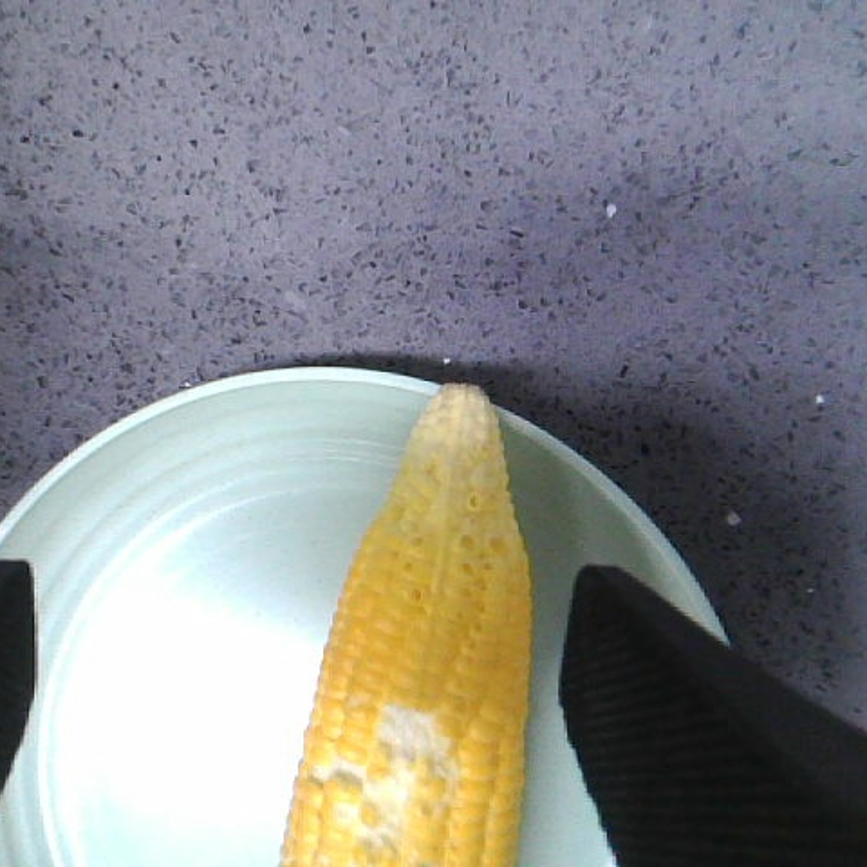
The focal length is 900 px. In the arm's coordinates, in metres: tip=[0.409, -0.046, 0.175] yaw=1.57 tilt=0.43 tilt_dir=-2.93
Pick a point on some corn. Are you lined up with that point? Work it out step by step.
Corn: pixel (410, 775)
Where the gripper would land: (338, 555)
Gap right in the image ≈ 0.016 m
Gap up in the image ≈ -0.032 m
Image right, in the arm's axes = (cos(yaw), sin(yaw)) = (cos(1.57), sin(1.57)) = (0.001, 1.000)
Image up, in the arm's axes = (-sin(yaw), cos(yaw)) = (-1.000, 0.001)
Move = gap right × image right + gap up × image up = 0.016 × (0.001, 1.000) + (-0.032) × (-1.000, 0.001) = (0.032, 0.016) m
Target = tip + move = (0.409, -0.046) + (0.032, 0.016) = (0.441, -0.030) m
Distance to move = √(0.032² + 0.016²) = 0.036 m
Lined up (within 0.02 m)? 0.036 ≥ 0.02, so no
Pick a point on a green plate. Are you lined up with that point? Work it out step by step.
Green plate: pixel (190, 540)
Where the gripper would land: (338, 555)
Gap right in the image ≈ -0.036 m
Gap up in the image ≈ 0.002 m
Image right, in the arm's axes = (cos(yaw), sin(yaw)) = (cos(1.57), sin(1.57)) = (0.001, 1.000)
Image up, in the arm's axes = (-sin(yaw), cos(yaw)) = (-1.000, 0.001)
Move = gap right × image right + gap up × image up = -0.036 × (0.001, 1.000) + 0.002 × (-1.000, 0.001) = (-0.002, -0.036) m
Target = tip + move = (0.409, -0.046) + (-0.002, -0.036) = (0.407, -0.082) m
Distance to move = √((-0.002)² + (-0.036)²) = 0.036 m
Lined up (within 0.02 m)? 0.036 ≥ 0.02, so no
